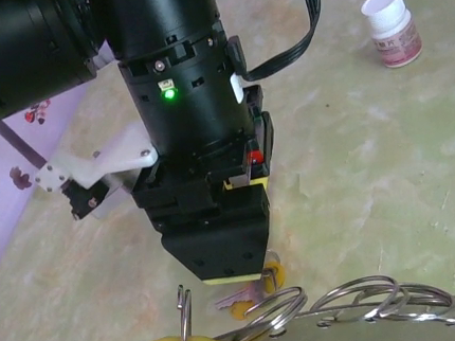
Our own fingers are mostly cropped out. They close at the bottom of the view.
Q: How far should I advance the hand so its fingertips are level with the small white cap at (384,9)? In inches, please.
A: 9.5 inches.
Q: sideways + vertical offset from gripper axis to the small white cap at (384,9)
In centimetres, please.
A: Right 13.4 centimetres; up 5.0 centimetres.
